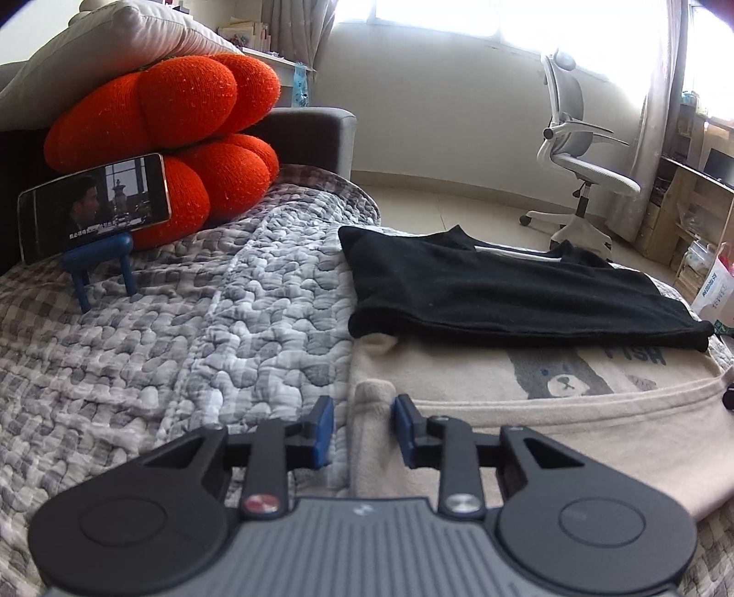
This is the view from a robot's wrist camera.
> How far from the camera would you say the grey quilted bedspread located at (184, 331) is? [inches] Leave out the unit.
9.3
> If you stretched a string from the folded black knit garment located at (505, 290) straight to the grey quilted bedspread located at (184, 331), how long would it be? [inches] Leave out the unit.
9.9
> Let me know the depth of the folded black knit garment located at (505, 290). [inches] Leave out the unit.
10.0
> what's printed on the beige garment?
It has a dark bear face with some dark lettering near it.
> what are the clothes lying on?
a grey quilted cover
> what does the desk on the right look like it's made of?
light-coloured wood
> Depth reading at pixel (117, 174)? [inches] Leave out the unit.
9.7
